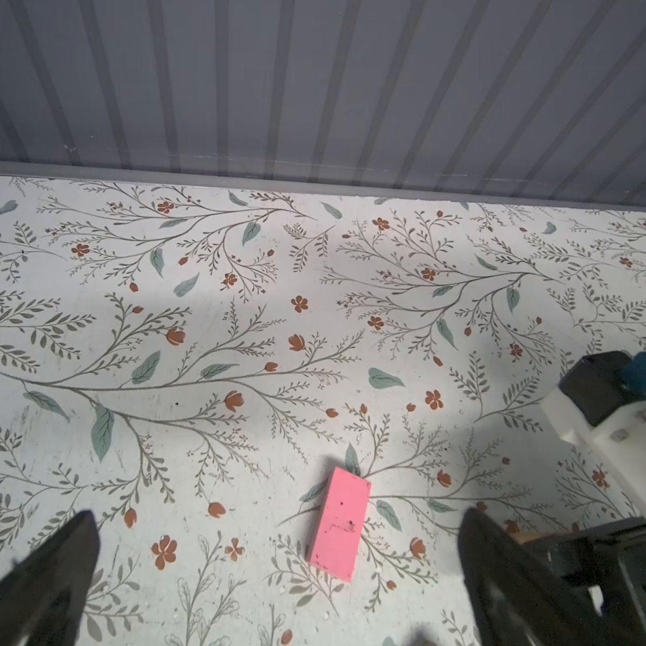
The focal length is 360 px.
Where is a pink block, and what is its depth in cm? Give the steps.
Location: (336, 543)
Edge pixels: (320, 519), (362, 529)
Apparent span = √((362 - 320)² + (529 - 519)²) = 43 px
Real span ≈ 2.9 cm
Depth = focal length × real span / apparent span = 360 × 2.9 / 43 = 24.3 cm
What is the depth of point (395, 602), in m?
0.24
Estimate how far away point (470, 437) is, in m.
0.30
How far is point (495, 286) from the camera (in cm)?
38.9
